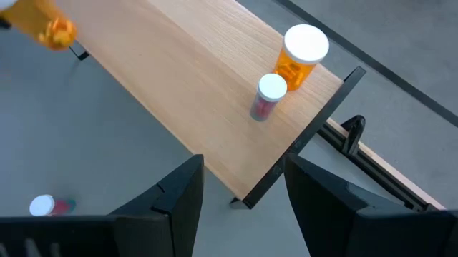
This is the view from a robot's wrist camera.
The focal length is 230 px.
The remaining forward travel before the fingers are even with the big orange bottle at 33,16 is 13.3 centimetres.
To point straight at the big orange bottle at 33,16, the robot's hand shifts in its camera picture up.
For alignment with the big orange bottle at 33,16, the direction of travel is left.
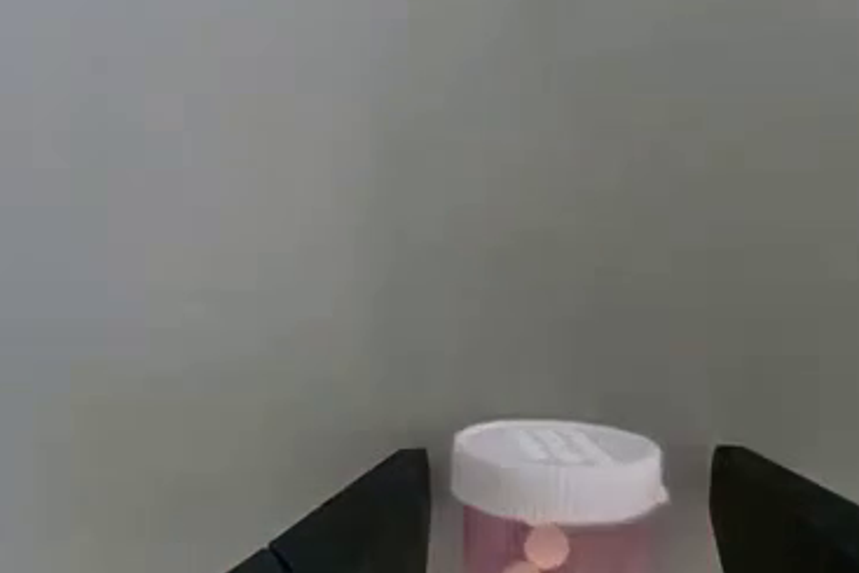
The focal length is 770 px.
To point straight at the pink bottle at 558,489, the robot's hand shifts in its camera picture up.
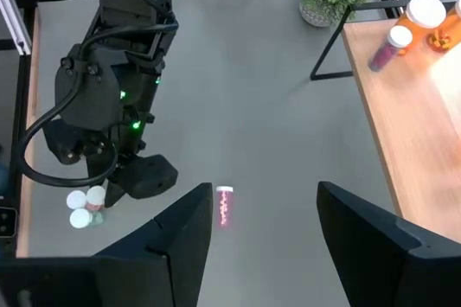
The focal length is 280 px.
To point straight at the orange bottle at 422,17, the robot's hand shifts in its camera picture up.
